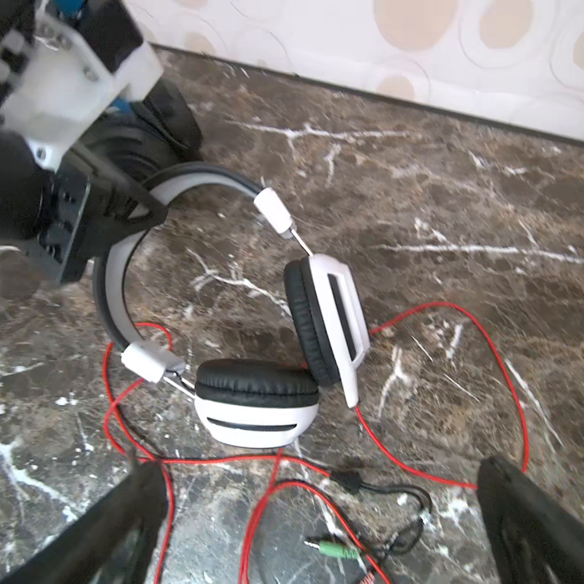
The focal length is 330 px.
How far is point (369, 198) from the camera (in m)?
0.42
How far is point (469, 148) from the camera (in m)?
0.44
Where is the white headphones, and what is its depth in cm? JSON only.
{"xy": [254, 398], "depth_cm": 21.4}
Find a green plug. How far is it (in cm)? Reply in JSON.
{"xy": [335, 550], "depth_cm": 28.2}
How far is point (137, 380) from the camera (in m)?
0.34
